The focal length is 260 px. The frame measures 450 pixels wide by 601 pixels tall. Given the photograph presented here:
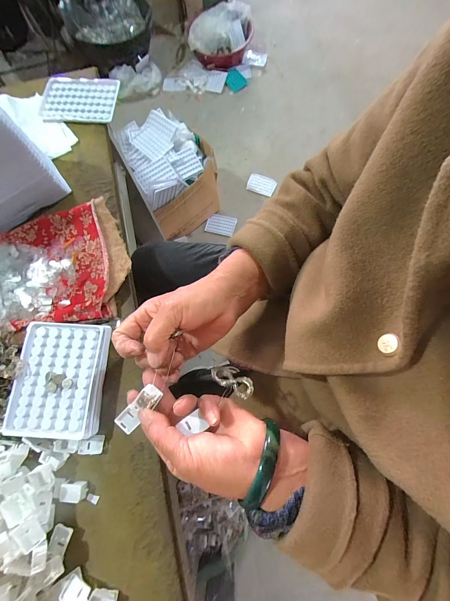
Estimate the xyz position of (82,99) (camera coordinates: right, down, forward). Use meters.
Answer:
(-0.243, -0.342, 0.435)

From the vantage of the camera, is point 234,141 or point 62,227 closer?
point 62,227

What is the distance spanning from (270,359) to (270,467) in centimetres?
15.1

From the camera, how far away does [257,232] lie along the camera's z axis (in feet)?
0.90

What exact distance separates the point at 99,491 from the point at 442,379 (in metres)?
0.35

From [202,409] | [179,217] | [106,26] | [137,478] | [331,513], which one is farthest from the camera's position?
[106,26]

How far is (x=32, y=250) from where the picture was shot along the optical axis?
1.178 feet

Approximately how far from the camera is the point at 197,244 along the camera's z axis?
44.0 cm

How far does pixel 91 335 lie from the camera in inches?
12.59

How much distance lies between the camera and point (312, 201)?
286mm

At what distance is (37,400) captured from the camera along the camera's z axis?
0.30 metres

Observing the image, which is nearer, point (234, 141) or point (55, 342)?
point (55, 342)

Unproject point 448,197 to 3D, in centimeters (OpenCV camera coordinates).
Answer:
(10.1, -4.7, 11.6)

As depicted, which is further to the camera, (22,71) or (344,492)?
(22,71)

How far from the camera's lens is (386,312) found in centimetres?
18.8

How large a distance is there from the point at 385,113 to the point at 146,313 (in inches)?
10.41

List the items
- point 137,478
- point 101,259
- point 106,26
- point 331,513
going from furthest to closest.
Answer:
1. point 106,26
2. point 101,259
3. point 137,478
4. point 331,513

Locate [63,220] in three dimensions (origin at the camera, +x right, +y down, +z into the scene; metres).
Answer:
(-0.227, -0.112, 0.359)

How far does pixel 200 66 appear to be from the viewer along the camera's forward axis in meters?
1.30

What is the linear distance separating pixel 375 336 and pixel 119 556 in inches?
13.57

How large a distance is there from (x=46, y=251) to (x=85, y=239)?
0.06 meters

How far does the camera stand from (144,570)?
0.27m

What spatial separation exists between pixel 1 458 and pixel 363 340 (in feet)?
1.26
